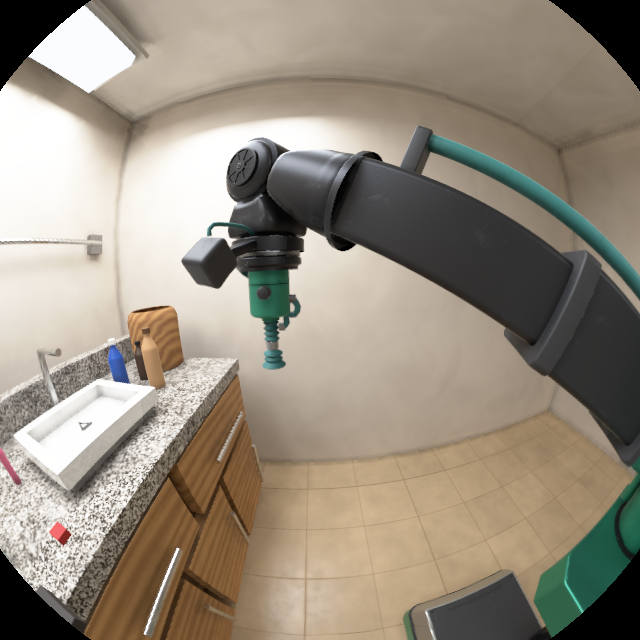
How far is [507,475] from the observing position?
103.1cm

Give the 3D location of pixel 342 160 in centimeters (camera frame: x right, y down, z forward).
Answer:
(1.5, -10.8, 13.6)

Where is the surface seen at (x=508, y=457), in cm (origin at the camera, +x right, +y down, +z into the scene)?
(144.0, 105.1, 118.7)

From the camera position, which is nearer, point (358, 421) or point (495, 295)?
point (495, 295)

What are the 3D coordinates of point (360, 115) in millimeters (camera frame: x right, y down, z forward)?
(245, -1238, 1046)

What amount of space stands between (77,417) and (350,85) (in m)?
2.142

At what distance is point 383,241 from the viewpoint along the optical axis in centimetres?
13.6

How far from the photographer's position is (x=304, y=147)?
1.094 metres

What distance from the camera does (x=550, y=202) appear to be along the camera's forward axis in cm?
9.0

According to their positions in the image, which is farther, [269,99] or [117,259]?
[117,259]

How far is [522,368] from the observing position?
141.5 cm

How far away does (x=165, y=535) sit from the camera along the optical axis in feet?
1.035

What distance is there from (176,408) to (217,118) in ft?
5.320

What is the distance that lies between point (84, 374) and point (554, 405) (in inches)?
141.40

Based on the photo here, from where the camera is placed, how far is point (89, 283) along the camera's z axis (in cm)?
94.5

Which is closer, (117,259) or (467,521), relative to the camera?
(467,521)

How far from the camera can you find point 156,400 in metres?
0.601

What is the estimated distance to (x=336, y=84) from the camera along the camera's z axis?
98.6 centimetres

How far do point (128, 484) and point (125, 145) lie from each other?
2057 mm

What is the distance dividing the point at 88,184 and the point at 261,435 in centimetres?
203.2

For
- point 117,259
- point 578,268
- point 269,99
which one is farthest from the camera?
point 117,259

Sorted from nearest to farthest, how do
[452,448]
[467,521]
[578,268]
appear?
1. [578,268]
2. [467,521]
3. [452,448]

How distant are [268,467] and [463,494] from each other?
4.417 ft
